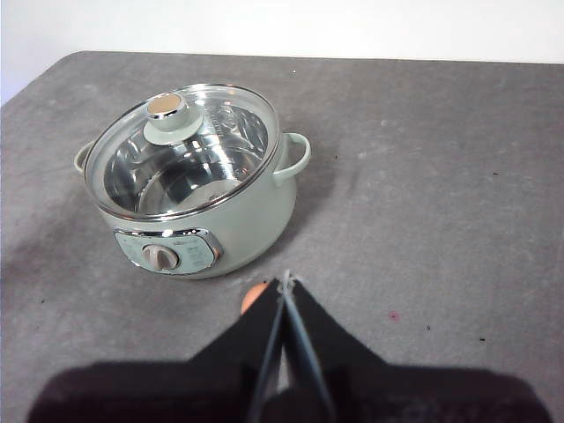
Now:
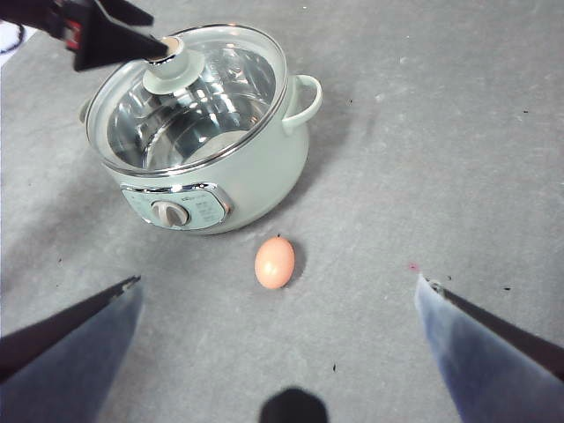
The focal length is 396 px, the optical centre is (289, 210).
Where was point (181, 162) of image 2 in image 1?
[175, 208]
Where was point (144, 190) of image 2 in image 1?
[137, 234]
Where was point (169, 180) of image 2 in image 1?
[162, 225]
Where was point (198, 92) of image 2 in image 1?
[194, 143]
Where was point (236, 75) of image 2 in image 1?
[231, 130]
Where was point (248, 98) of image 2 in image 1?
[240, 151]
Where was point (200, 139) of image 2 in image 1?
[192, 186]
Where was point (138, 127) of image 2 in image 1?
[133, 172]
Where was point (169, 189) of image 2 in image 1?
[161, 233]
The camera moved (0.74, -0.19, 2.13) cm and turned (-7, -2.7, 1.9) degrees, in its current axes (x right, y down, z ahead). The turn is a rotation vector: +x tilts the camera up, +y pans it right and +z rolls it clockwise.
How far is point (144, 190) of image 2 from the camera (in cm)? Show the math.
In image 1: (137, 234)
Lens distortion: small
Without the rotation = (137, 234) rotated by (7, 2.7, -1.9) degrees = (158, 190)
Shift in x = 158 - 144 = 14 px
Pixels from centre = 158 - 289 = -131 px
Depth = (focal length * move right - pixels from centre * move ahead) / shift = (396 * 0.74 - (-131) * 2.13) / 14 = (293.04 - (-279.03)) / 14 = 572.07 / 14 = 40.9 cm
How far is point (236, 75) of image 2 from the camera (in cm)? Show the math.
In image 1: (231, 130)
Lens distortion: small
Without the rotation = (231, 130) rotated by (7, 2.7, -1.9) degrees = (245, 81)
Shift in x = 245 - 236 = 9 px, too small to triangulate
Depth ≈ 48.3 cm
